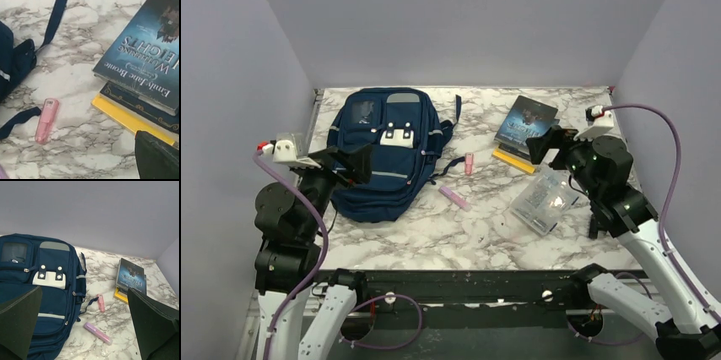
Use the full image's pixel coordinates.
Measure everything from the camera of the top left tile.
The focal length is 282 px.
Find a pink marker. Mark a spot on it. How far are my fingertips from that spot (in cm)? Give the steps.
Where the fingertips would meet: at (51, 139), depth ≈ 14.9 cm
Pink marker: at (46, 120), depth ≈ 50.5 cm
Ahead = object depth − fingertip depth = 50.5 − 14.9 = 35.6 cm
Right of the fingertips ≈ -2.2 cm
Down from the fingertips ≈ 1.3 cm
Straight-line distance = √(ahead² + right² + down²) = √(35.6² + (-2.2)² + 1.3²) = 35.7 cm
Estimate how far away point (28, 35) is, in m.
0.631
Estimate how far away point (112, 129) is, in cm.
46.5
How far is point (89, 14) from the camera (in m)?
0.601
